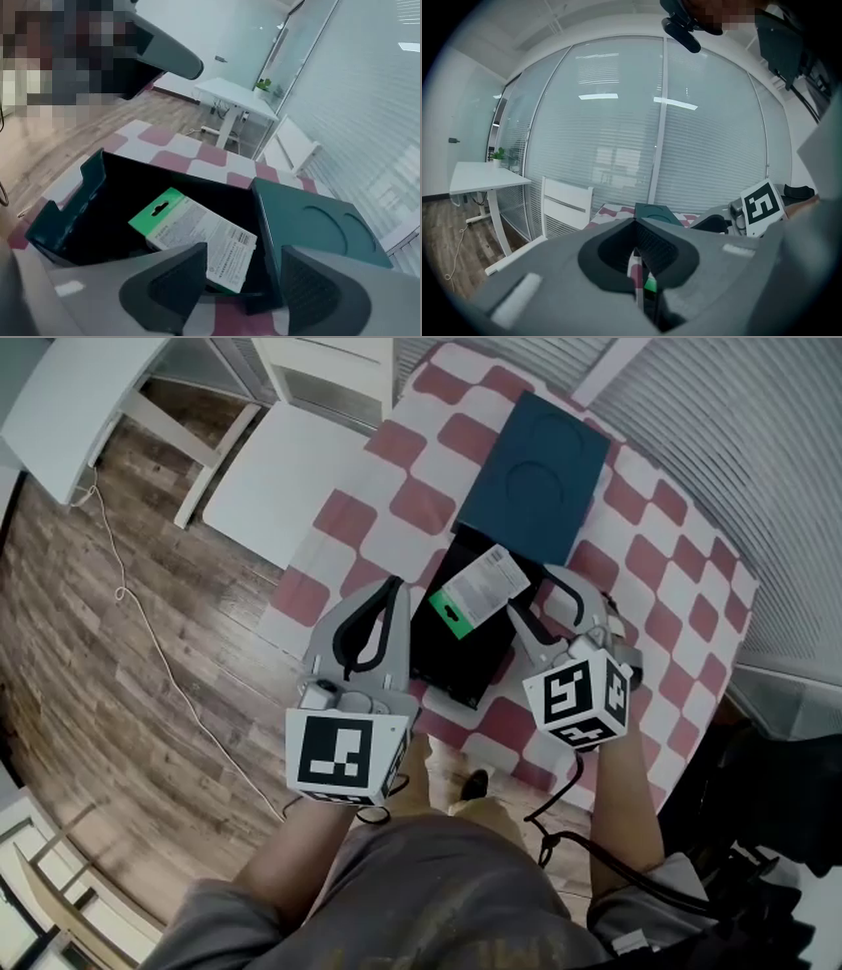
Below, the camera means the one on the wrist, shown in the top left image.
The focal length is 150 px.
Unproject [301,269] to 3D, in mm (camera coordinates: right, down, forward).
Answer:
(44, 53, 59)

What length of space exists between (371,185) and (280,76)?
1.36 meters

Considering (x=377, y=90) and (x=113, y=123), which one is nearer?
(x=377, y=90)

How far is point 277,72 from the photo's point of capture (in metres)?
1.37

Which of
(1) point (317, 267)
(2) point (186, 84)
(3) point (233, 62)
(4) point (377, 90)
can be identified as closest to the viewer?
(1) point (317, 267)

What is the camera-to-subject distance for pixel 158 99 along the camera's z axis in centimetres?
272.9

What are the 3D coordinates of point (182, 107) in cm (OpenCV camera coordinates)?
(-53.3, -108.3, 272.1)

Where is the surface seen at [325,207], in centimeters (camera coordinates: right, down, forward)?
(17.1, 6.0, 18.0)

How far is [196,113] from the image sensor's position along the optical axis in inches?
106.04

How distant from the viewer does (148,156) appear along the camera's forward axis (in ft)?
0.89

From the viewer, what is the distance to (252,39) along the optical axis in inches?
84.63

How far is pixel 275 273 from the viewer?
9.7 centimetres

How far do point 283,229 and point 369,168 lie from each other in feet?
1.26

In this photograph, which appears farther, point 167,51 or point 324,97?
point 324,97

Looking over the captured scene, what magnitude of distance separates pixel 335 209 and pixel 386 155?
0.27 metres

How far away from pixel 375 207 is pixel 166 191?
0.46 metres

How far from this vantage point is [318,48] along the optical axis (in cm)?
64.6

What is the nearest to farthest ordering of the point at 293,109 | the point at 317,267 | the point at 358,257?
the point at 317,267 < the point at 358,257 < the point at 293,109

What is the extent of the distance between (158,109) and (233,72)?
1471 millimetres

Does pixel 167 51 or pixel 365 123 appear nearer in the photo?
pixel 167 51

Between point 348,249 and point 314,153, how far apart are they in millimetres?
336

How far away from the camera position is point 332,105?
0.47 metres

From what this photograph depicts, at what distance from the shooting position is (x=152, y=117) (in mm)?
2117
